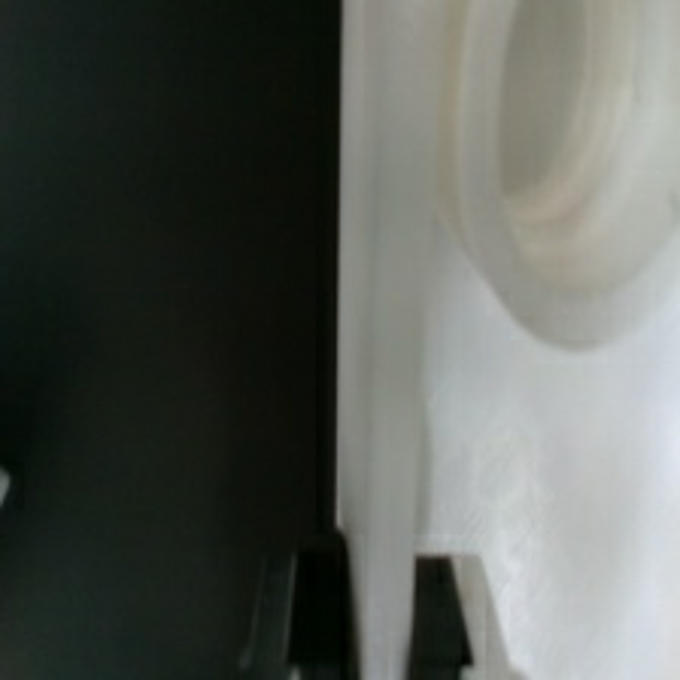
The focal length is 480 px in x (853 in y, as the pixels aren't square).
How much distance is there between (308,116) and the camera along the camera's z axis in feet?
0.344

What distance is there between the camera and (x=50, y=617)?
0.412ft

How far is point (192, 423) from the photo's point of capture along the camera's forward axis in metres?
0.117

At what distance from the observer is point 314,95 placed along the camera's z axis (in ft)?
0.342

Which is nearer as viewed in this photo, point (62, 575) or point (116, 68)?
point (116, 68)

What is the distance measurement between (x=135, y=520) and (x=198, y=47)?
67mm

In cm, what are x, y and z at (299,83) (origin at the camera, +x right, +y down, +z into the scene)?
(-1.0, -3.1, 10.4)

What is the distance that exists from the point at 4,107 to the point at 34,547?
0.061m

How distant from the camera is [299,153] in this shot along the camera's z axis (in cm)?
10.6

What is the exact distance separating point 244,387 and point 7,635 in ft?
0.250

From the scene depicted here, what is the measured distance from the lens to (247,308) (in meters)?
0.112

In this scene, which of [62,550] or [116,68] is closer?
[116,68]

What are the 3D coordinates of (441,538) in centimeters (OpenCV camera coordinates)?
(2.6, 3.0, 12.6)

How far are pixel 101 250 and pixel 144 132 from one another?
0.019 metres

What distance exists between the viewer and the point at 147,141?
10.5 centimetres

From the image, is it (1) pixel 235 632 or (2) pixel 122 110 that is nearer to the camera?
(2) pixel 122 110

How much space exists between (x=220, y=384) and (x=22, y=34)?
58 millimetres

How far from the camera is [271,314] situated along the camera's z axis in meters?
0.112

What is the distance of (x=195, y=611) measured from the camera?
12.6cm

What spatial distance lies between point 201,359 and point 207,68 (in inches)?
1.47

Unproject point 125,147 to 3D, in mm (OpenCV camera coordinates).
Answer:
(-48, -23, 105)
